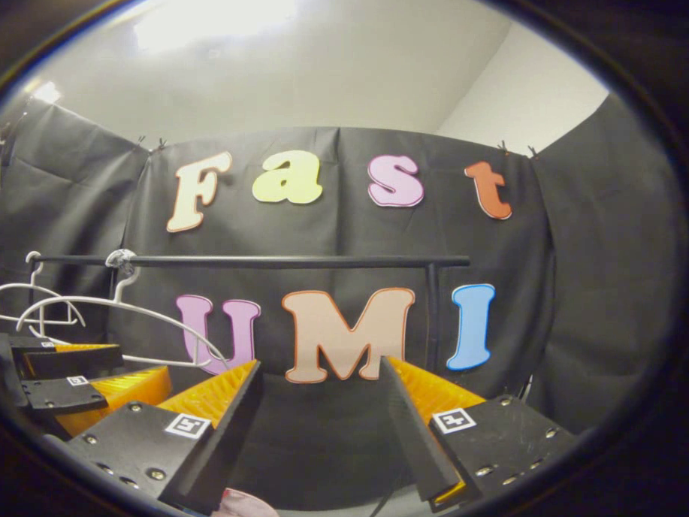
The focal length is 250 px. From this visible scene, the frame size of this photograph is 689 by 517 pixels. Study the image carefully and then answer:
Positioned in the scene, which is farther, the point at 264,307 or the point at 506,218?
the point at 506,218

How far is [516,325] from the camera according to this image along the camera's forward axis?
612 mm

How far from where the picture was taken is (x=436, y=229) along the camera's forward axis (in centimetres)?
71.7

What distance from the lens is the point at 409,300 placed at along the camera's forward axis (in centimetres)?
62.2

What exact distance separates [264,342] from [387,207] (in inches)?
23.05

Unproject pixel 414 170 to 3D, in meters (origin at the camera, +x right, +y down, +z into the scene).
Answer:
(0.264, -0.366, 0.808)

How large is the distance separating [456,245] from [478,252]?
0.081m

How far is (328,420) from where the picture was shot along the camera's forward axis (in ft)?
1.728

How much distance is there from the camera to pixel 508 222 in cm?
71.4

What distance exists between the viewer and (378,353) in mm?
580

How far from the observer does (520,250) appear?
2.229 ft

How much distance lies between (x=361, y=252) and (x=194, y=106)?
1222 mm

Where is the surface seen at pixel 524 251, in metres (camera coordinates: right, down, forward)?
(0.641, -0.031, 0.679)

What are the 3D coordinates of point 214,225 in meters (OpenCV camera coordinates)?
(-0.421, -0.127, 0.695)

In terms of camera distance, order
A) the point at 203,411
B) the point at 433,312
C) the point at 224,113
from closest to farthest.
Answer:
the point at 203,411, the point at 433,312, the point at 224,113

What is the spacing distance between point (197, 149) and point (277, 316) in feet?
3.027

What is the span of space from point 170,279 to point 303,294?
0.462m

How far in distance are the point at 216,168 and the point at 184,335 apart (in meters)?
0.700

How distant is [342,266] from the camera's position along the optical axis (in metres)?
0.294

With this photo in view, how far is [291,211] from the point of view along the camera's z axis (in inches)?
28.32

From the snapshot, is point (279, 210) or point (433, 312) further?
point (279, 210)

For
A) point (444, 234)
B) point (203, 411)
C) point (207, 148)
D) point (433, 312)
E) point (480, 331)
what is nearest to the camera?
point (203, 411)

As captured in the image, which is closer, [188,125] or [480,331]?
[480,331]
